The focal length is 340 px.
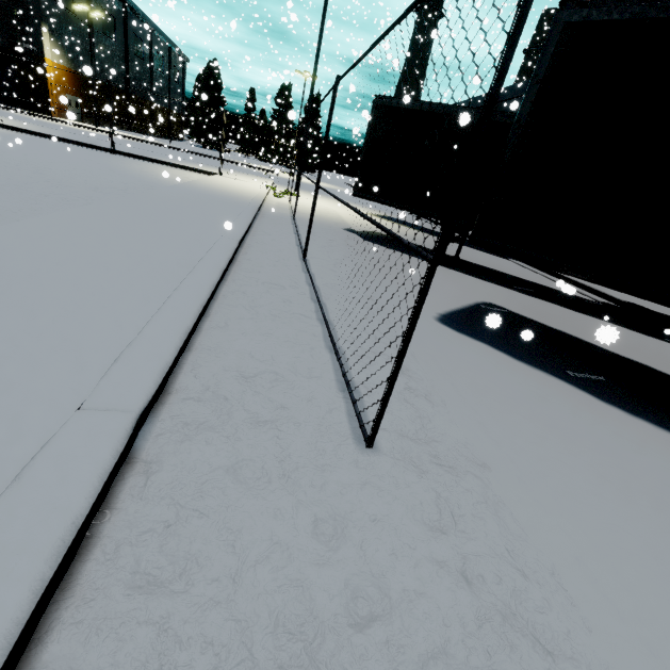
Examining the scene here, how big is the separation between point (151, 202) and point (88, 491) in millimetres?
7971

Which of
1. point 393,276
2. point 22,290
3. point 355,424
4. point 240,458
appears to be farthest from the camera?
point 393,276

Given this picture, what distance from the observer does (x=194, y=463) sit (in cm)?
204

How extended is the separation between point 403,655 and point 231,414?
1.68 metres

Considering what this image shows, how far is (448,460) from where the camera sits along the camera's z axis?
257 cm

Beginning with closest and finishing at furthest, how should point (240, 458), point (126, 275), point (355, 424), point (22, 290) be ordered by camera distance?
point (240, 458) < point (355, 424) < point (22, 290) < point (126, 275)

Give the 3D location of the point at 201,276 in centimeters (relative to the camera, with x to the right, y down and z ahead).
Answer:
(-168, -74, 431)

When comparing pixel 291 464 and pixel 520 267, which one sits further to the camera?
pixel 520 267

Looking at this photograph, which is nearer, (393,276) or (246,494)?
(246,494)

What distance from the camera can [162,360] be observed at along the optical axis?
2592mm

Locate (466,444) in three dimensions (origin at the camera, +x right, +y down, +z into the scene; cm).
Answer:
(112, 94, 290)

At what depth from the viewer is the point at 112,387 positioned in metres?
2.23

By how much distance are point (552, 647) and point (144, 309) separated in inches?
149

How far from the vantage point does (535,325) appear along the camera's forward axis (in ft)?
22.5

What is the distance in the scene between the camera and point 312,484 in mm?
2097

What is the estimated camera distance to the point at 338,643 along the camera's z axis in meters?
1.42

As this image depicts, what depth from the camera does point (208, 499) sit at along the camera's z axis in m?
1.86

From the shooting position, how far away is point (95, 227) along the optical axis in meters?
5.28

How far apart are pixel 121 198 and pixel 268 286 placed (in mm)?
5055

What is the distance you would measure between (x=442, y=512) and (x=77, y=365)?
8.63 feet

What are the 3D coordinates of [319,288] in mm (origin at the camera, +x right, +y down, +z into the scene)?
(-261, -761, 5546)

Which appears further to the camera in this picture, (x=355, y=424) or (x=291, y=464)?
(x=355, y=424)

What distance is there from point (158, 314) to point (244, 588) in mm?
2476
